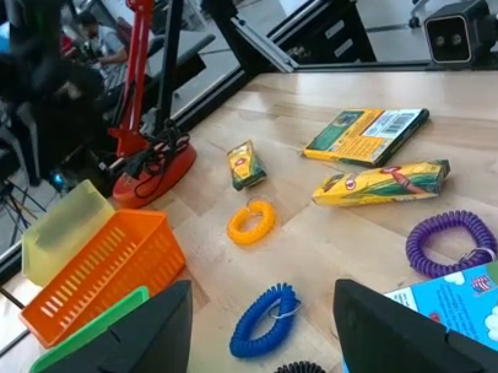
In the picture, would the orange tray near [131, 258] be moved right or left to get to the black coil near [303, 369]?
right
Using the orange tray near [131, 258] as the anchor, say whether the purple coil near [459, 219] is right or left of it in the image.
right
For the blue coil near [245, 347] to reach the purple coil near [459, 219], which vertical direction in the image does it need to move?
up
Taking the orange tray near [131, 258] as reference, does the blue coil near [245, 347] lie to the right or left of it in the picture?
right
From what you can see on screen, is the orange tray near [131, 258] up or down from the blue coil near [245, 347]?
up
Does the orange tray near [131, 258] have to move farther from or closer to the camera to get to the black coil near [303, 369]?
closer
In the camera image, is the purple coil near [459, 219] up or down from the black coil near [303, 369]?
up
